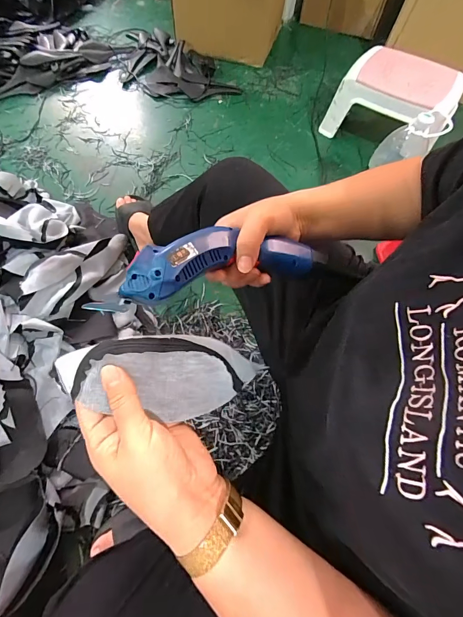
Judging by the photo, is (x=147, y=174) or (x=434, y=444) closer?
(x=434, y=444)

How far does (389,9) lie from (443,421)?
1738 millimetres

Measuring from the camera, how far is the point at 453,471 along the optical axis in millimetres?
220

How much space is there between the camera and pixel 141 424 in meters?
0.26

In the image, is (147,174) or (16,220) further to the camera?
(147,174)

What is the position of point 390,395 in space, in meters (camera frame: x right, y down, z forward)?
(0.105, 0.053, 0.265)

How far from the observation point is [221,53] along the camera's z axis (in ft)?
3.88

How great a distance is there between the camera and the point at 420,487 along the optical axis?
0.23m

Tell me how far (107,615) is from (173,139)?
107.0cm

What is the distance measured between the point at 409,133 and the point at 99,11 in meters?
1.43

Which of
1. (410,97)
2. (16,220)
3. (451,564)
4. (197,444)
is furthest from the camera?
(410,97)

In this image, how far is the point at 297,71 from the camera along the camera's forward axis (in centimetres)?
117.7

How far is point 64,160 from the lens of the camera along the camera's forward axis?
0.95 metres

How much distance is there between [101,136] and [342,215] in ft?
3.18

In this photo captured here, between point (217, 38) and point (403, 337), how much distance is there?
4.432 ft

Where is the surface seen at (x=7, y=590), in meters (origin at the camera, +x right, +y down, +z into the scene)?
(-0.346, 0.412, 0.567)

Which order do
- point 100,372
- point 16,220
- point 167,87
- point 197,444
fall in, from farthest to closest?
point 167,87 → point 16,220 → point 197,444 → point 100,372

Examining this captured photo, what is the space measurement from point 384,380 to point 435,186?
0.20 meters

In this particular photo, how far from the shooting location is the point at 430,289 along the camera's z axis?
0.26m

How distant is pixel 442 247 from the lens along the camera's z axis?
0.27 m

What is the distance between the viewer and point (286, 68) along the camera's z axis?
116.3cm

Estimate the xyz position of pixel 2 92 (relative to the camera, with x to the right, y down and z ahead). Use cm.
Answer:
(-83.6, -78.4, 101.0)
